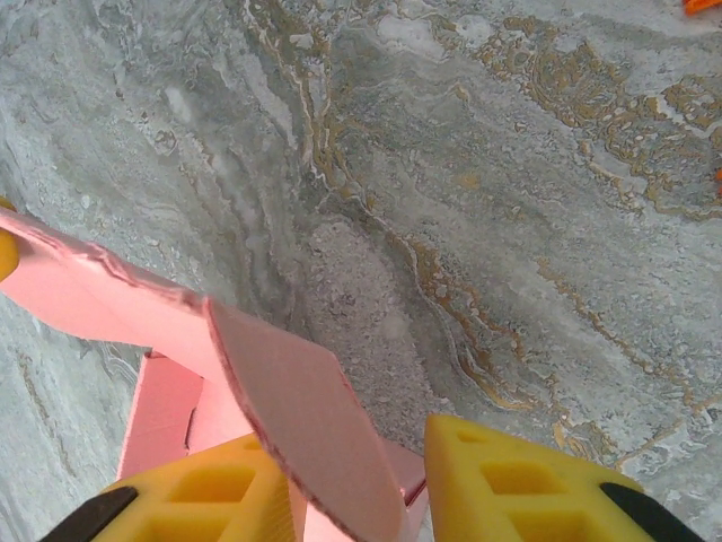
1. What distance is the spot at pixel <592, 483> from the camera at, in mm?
63 mm
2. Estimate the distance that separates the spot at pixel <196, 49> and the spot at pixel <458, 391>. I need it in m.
0.253 m
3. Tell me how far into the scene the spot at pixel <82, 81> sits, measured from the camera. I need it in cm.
33.1 cm
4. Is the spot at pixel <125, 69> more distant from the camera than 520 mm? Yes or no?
no
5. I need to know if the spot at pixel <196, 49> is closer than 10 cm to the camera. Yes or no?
no
